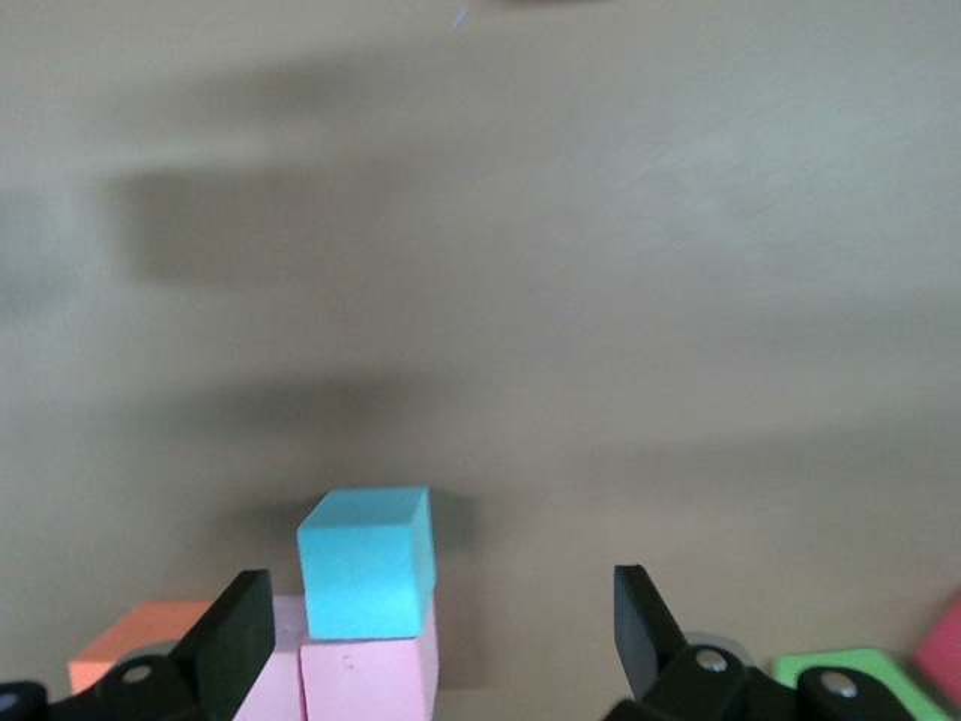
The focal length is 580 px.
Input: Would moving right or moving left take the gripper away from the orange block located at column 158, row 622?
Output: Right
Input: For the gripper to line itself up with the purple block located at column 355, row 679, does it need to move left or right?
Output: Left
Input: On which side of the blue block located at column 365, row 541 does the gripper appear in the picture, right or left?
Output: Right
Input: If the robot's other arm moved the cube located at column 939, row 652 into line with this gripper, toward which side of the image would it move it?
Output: Left
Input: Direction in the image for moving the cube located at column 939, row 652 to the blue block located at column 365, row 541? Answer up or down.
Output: Up
